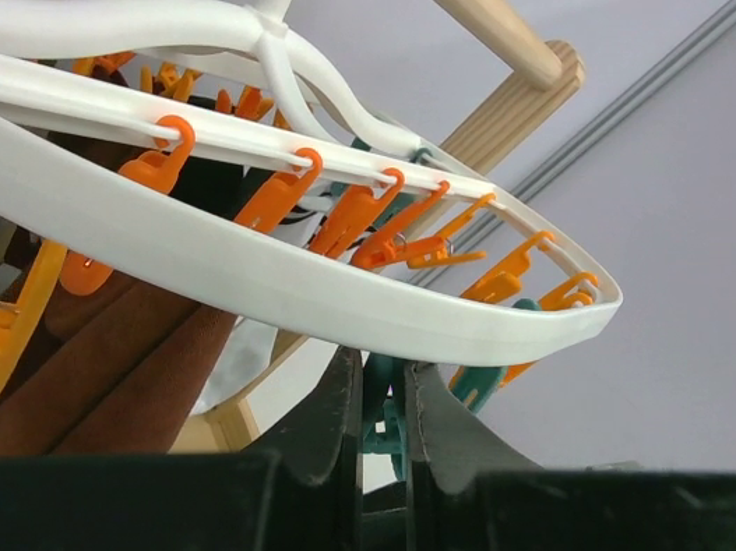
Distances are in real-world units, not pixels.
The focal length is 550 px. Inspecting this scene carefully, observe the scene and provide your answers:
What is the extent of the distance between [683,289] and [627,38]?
16.06 inches

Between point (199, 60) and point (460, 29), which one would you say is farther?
point (460, 29)

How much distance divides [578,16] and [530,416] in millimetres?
685

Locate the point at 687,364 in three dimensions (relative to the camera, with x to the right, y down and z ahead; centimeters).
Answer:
(51.8, 14.5, 86.0)

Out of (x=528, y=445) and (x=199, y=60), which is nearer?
(x=199, y=60)

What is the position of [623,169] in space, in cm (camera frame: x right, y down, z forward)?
(45.6, -18.9, 96.1)

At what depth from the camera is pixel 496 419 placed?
106.5 cm

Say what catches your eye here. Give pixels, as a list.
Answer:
- teal clip (377,434)
- hanger (292,289)

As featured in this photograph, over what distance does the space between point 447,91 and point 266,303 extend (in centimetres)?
69.6

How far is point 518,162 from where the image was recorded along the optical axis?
0.994m

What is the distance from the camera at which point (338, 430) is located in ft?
0.287

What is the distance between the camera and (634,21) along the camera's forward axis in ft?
2.633

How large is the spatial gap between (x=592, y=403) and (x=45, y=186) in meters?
0.997

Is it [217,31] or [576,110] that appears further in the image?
[576,110]

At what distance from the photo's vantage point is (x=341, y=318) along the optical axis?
4.40 inches

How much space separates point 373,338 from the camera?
11.6 centimetres

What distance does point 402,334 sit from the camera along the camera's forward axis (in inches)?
4.62

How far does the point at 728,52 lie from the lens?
872 millimetres
